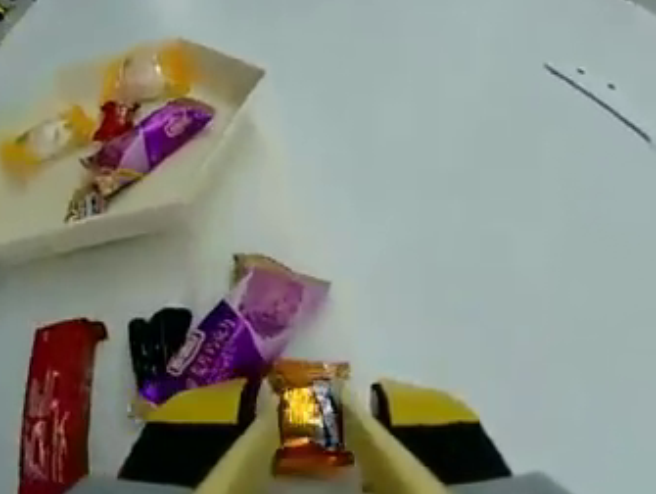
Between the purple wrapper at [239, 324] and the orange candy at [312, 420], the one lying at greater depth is the purple wrapper.
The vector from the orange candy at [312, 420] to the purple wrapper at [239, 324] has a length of 4.6 centimetres.
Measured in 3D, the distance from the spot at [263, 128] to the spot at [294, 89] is 5.5 centimetres.
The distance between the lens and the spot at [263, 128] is 25.3 centimetres.
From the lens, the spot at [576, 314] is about 16.2 centimetres away.
